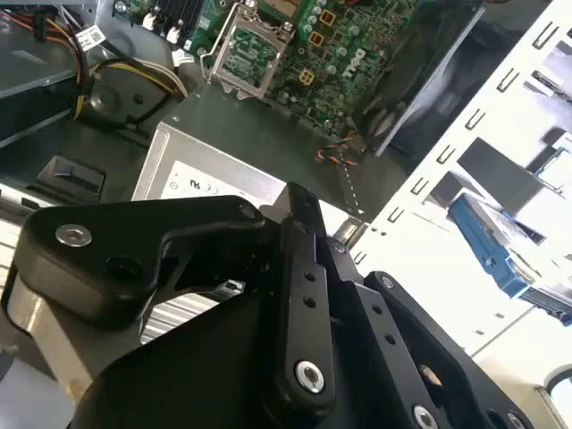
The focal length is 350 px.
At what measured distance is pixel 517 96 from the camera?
334mm

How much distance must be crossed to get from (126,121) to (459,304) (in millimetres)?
479

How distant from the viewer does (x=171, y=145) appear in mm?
207

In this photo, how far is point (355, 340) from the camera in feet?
0.274

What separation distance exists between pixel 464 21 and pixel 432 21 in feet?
0.161

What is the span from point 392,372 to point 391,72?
232mm

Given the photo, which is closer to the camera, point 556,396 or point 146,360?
point 146,360

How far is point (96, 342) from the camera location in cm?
6.5

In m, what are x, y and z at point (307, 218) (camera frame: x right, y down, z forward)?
(0.008, 0.002, 0.128)

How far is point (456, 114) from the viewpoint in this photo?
18.5 cm

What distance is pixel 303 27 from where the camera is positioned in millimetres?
300

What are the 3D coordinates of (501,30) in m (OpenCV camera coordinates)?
(0.110, -0.093, 0.177)

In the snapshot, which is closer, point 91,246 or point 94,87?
point 91,246

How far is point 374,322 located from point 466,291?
46.2cm

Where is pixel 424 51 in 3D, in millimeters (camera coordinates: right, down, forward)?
(85, -100, 215)

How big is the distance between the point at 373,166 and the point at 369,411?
219 mm

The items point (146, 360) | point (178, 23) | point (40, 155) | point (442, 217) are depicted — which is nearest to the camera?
point (146, 360)

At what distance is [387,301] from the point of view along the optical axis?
0.347 feet

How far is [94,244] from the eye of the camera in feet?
0.236

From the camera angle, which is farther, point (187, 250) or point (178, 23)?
point (178, 23)

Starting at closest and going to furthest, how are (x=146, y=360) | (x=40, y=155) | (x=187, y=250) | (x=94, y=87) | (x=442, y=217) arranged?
(x=146, y=360) → (x=187, y=250) → (x=40, y=155) → (x=94, y=87) → (x=442, y=217)

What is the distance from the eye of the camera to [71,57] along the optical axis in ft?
0.968

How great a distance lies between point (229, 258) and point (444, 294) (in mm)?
452
